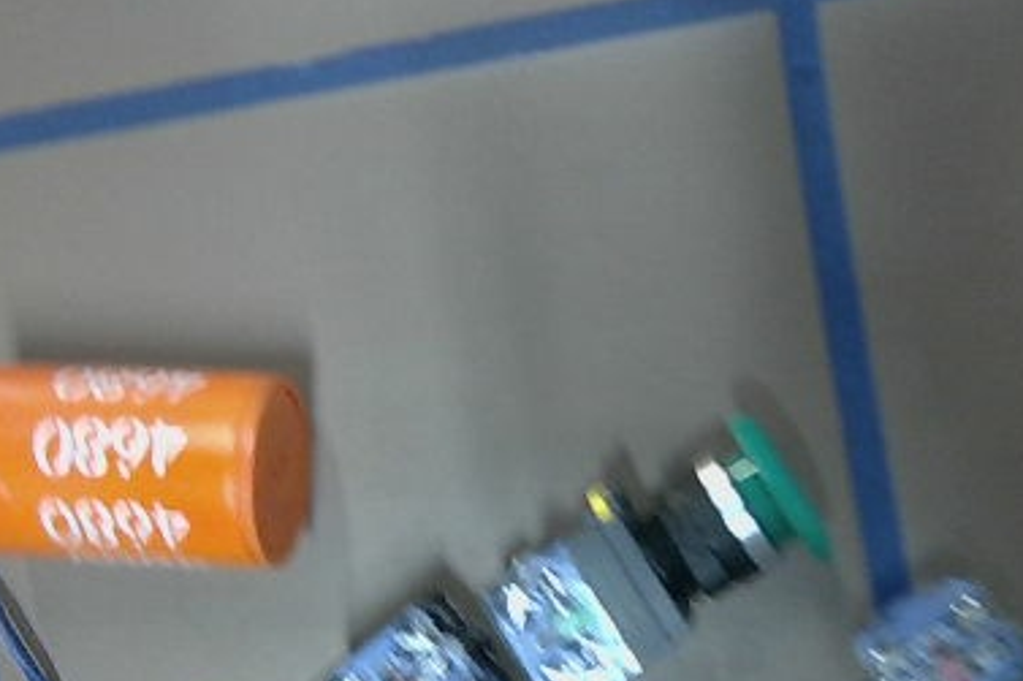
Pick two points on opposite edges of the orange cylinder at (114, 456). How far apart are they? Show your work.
Real span ≈ 4.5 cm
Opposite edges: (112, 559), (117, 367)
Span in pixels = √((117 - 112)² + (559 - 367)²) = 192 px
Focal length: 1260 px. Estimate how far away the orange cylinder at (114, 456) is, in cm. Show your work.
Depth = focal length · real span / span in pixels = 1260 · 4.5 / 192 = 29.5 cm
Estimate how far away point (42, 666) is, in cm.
33.8
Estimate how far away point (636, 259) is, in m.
0.319
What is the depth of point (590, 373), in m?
0.321
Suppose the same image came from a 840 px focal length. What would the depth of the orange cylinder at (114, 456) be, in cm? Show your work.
Depth = focal length · real span / span in pixels = 840 · 4.5 / 192 = 19.7 cm
